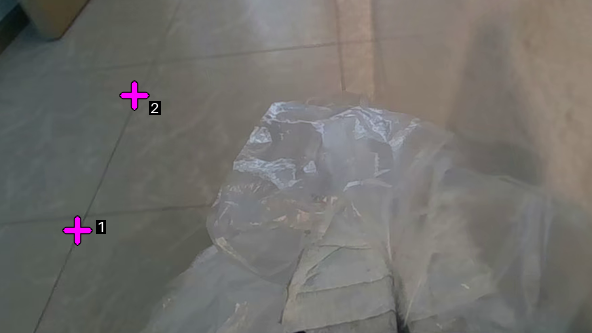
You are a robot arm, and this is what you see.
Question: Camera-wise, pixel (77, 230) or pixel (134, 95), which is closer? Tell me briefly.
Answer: Looks like pixel (77, 230).

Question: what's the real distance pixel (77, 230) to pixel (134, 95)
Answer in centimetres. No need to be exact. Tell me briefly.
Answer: Just about 49 centimetres.

